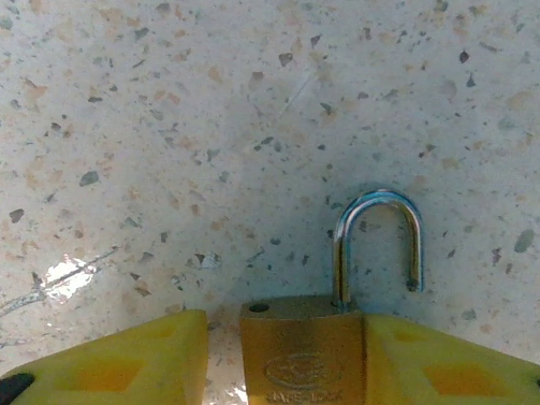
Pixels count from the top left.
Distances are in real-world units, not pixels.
The distance from the point at (419,0) to the point at (499,152) is 4 cm.
The range from the camera to the point at (499,152) is 9 cm.
Going straight from the point at (170,258) to the point at (358,200) covers 4 cm.
The point at (419,0) sits 8 cm from the camera.
The camera sees the point at (358,200) at a depth of 9 cm.
In this image, the depth of the point at (529,18) is roughly 8 cm.
The photo places the point at (522,24) at a depth of 8 cm.
